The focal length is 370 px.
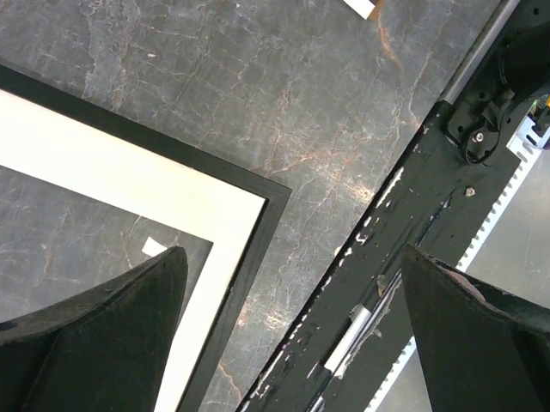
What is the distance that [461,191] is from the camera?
36.0 cm

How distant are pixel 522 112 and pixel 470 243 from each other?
14.2cm

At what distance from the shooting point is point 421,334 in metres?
0.120

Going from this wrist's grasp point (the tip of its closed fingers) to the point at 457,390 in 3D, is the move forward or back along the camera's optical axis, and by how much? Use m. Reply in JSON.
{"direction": "back", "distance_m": 0.056}

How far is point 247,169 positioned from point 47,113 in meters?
0.152

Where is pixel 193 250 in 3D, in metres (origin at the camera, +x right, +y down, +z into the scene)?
(-0.068, 0.037, 0.316)

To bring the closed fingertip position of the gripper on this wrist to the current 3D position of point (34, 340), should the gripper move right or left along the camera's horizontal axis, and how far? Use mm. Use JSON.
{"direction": "left", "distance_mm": 48}

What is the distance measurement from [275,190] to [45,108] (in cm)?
18.0

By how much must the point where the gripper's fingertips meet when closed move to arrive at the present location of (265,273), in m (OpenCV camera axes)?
(-0.015, 0.041, 0.185)

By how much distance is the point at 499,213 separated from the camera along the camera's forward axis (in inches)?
14.76

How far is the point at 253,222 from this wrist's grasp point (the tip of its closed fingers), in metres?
0.169

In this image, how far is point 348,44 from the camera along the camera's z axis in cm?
32.2

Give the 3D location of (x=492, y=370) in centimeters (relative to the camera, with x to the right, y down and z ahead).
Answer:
(4.7, 3.5, 7.6)

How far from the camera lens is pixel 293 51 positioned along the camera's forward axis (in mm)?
313

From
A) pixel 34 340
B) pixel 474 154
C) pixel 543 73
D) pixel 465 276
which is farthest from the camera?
pixel 474 154

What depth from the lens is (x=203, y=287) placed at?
31.8 centimetres

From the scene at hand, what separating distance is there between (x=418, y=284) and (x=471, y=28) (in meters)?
0.327

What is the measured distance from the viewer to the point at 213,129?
12.15 inches

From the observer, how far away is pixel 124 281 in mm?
107

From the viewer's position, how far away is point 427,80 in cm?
34.2

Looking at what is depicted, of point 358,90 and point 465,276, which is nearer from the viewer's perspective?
point 465,276

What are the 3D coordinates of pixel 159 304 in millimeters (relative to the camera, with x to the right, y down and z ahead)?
(-37, 31, 121)

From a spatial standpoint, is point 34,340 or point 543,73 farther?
point 543,73

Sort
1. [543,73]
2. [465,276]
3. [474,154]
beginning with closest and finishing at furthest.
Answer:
[465,276] → [543,73] → [474,154]

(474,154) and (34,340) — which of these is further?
(474,154)

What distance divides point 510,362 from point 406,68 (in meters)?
0.319

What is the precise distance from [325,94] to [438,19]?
0.133m
